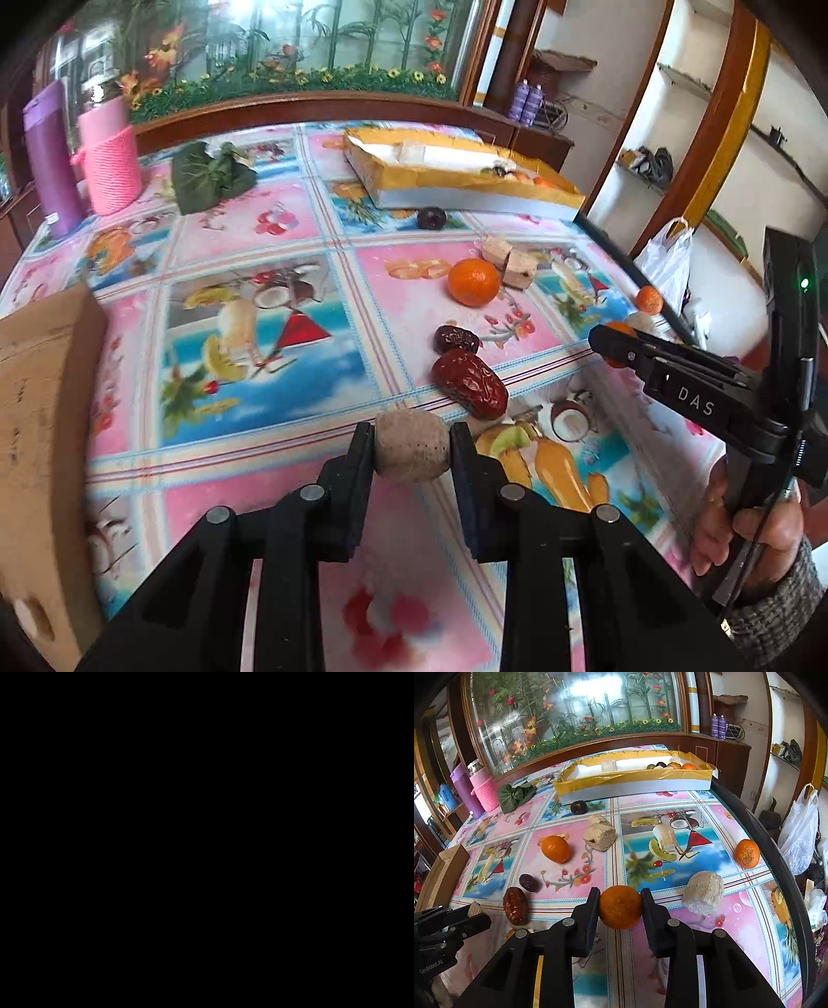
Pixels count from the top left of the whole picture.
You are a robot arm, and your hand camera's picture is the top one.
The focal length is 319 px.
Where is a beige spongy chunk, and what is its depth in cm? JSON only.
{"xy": [411, 447], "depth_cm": 10.6}
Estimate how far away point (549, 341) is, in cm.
22.1
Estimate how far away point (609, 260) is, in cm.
34.1
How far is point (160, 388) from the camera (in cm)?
13.9
